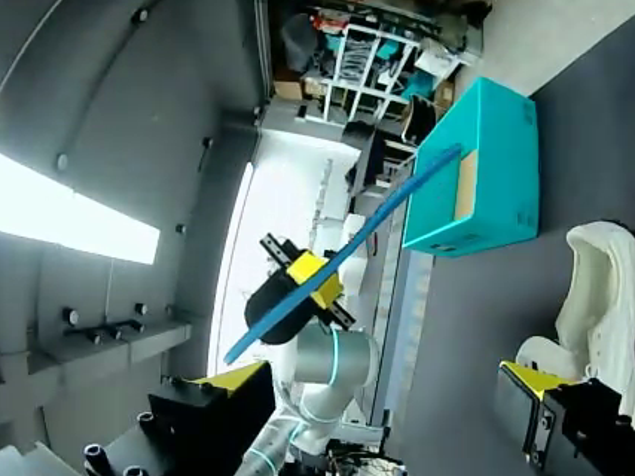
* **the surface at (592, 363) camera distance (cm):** 18.0
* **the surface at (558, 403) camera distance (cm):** 5.2
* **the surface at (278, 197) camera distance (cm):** 509.8
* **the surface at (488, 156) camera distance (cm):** 44.9
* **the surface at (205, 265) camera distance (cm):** 491.1
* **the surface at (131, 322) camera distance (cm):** 340.7
